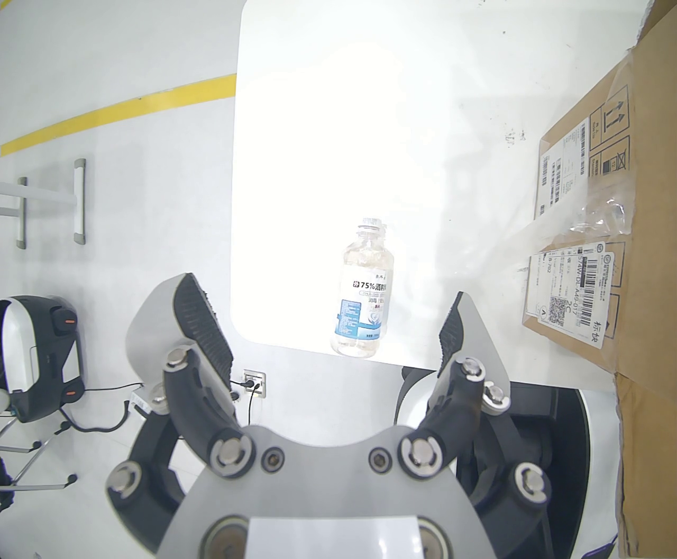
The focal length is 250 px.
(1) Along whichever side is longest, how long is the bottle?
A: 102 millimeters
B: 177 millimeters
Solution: B
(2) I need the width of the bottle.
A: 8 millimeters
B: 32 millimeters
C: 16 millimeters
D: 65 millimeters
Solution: D
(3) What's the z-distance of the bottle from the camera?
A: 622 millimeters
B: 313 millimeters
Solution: B
